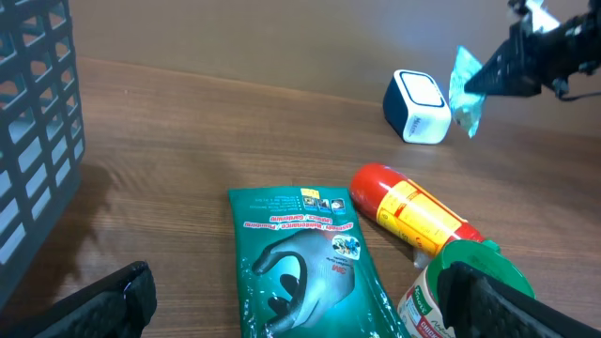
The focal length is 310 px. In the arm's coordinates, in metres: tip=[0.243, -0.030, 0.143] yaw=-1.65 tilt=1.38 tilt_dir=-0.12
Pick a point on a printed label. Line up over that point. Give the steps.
Printed label: pixel (420, 221)
Where the gripper would land: below the image
Error right in the image ~ 0.139 m
Error up in the image ~ 0.148 m
Image right, in the arm's axes = (cos(yaw), sin(yaw)) = (cos(-1.65), sin(-1.65)) = (-0.079, -0.997)
Image up, in the arm's axes = (-sin(yaw), cos(yaw)) = (0.997, -0.079)
Move = error right * image right + error up * image up = 0.139 * (-0.079, -0.997) + 0.148 * (0.997, -0.079) = (0.137, -0.150) m
Goal = tip + move = (0.243, -0.030) + (0.137, -0.150) = (0.380, -0.180) m
Distance to move = sqrt(0.137**2 + (-0.150)**2) = 0.203 m
Already lined up (within 0.02 m)? 0.203 >= 0.02, so no
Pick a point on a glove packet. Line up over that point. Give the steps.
Glove packet: pixel (312, 295)
Where the gripper would land: below the image
Error right in the image ~ 0.039 m
Error up in the image ~ 0.078 m
Image right, in the arm's axes = (cos(yaw), sin(yaw)) = (cos(-1.65), sin(-1.65)) = (-0.079, -0.997)
Image up, in the arm's axes = (-sin(yaw), cos(yaw)) = (0.997, -0.079)
Move = error right * image right + error up * image up = 0.039 * (-0.079, -0.997) + 0.078 * (0.997, -0.079) = (0.075, -0.045) m
Goal = tip + move = (0.243, -0.030) + (0.075, -0.045) = (0.318, -0.075) m
Distance to move = sqrt(0.075**2 + (-0.045)**2) = 0.087 m
Already lined up (within 0.02 m)? 0.087 >= 0.02, so no
